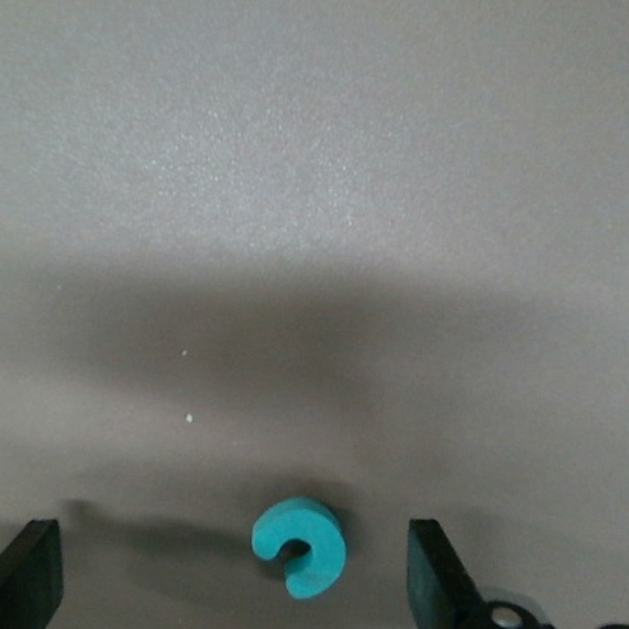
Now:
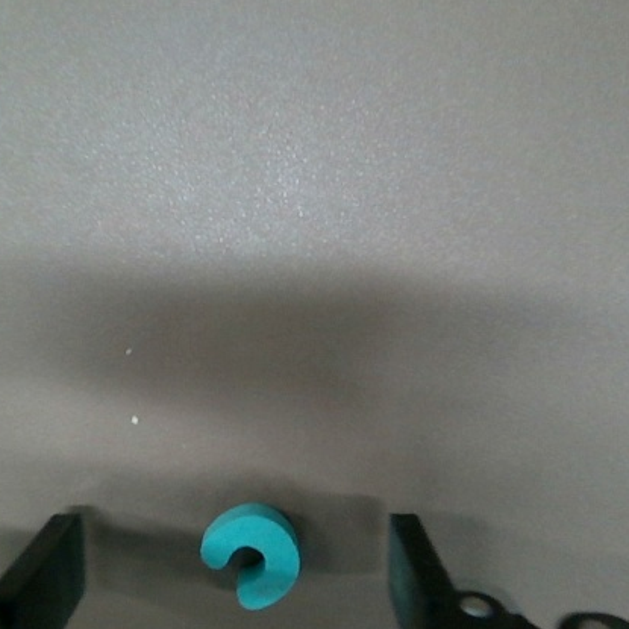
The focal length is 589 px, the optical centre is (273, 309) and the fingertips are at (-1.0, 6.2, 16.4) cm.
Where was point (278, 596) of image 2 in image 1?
[325, 585]
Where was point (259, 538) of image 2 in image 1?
[307, 530]
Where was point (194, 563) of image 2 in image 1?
[245, 554]
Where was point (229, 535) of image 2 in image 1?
[278, 528]
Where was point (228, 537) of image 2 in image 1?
[278, 529]
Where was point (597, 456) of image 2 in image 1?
[621, 455]
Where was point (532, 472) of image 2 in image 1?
[556, 469]
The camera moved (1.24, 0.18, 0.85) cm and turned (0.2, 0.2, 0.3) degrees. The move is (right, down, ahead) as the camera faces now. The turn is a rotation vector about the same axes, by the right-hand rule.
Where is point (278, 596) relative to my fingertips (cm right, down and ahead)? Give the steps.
Same point in image 1: (325, 585)
Lens distortion: small
Corrected for the turn = (325, 585) rotated by (-0.2, -0.2, -0.3) degrees = (324, 587)
Parallax in x = 324 − 278 = 46 px
Pixels from centre = 324 − 273 = 51 px
Depth = (focal length × move right − pixels from centre × move ahead) / parallax = (589 × 1.24 − 51 × 0.85) / 46 = (730.36 − 43.35) / 46 = 687.01 / 46 = 14.9 cm
Right of the camera = (x − centre x) × depth / focal length = (278 − 273) × 14.9 / 589 = 0.1 cm
Down from the camera = (y − centre y) × depth / focal length = (596 − 309) × 14.9 / 589 = 7.3 cm
Offset = (right, down, depth) − fingertips = (0.1, 7.3, 14.9) − (-1.0, 6.2, 16.4) = (1.1, 1.1, -1.5) cm
Between the fingers? yes
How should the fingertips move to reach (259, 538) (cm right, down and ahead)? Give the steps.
Same point in image 1: (307, 530)
Lens distortion: small
Corrected for the turn = (307, 530) rotated by (-0.2, -0.2, -0.3) degrees = (306, 532)
Parallax in x = 306 − 259 = 47 px
Pixels from centre = 306 − 273 = 33 px
Depth = (focal length × move right − pixels from centre × move ahead) / parallax = (589 × 1.24 − 33 × 0.85) / 47 = (730.36 − 28.05) / 47 = 702.31 / 47 = 14.9 cm
Right of the camera = (x − centre x) × depth / focal length = (259 − 273) × 14.9 / 589 = -0.4 cm
Down from the camera = (y − centre y) × depth / focal length = (538 − 309) × 14.9 / 589 = 5.8 cm
Offset = (right, down, depth) − fingertips = (-0.4, 5.8, 14.9) − (-1.0, 6.2, 16.4) = (0.6, -0.4, -1.5) cm
Between the fingers? yes
